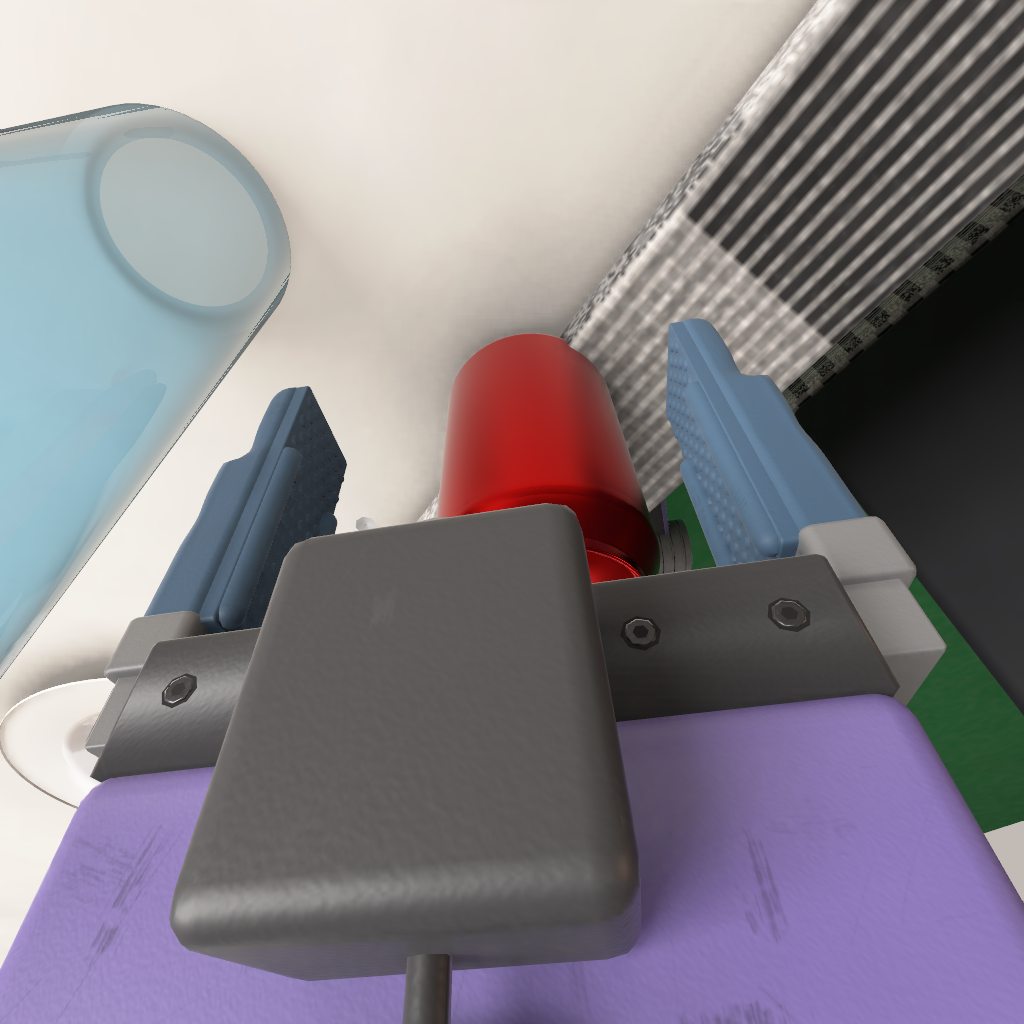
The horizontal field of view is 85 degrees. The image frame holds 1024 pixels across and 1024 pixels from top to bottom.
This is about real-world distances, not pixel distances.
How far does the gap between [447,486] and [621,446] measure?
55 millimetres

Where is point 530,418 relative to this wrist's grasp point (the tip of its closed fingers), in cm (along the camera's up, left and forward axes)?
(-0.4, -1.0, 0.9)

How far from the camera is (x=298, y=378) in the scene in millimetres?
232

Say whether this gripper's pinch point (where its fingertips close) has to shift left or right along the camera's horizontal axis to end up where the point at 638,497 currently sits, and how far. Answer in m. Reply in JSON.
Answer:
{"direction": "right", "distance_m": 0.040}

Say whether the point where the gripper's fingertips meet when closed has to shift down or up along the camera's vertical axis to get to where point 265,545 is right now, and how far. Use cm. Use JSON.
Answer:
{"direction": "down", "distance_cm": 3.8}

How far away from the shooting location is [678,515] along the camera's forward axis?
4.277 ft

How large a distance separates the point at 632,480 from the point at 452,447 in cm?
5.8

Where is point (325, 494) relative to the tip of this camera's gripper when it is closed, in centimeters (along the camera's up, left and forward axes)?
(-2.7, 4.4, -0.7)

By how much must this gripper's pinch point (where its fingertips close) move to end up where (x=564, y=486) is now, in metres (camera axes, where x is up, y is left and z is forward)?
(-0.025, -0.018, -0.014)

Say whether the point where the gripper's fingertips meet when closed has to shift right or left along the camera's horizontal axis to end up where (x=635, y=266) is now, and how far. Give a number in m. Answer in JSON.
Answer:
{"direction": "right", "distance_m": 0.047}

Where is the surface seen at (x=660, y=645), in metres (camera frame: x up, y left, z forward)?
(-0.016, -0.018, 0.067)

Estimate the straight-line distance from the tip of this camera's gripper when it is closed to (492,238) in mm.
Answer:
79

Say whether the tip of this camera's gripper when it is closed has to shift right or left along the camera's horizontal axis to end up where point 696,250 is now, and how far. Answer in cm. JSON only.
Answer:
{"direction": "right", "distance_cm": 6.7}

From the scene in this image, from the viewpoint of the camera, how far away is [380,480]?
26.8 centimetres

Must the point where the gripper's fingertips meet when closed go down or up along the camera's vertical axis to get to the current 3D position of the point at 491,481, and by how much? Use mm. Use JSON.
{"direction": "down", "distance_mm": 23}

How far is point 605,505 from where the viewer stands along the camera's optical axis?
0.14m

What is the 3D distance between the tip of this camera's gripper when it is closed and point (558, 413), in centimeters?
2.2

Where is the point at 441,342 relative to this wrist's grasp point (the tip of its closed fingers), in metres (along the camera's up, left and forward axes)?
(0.036, 0.023, 0.069)

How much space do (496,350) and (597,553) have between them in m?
0.10

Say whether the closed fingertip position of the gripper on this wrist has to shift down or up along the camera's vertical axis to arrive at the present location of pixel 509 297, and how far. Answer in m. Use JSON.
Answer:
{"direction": "up", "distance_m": 0.050}
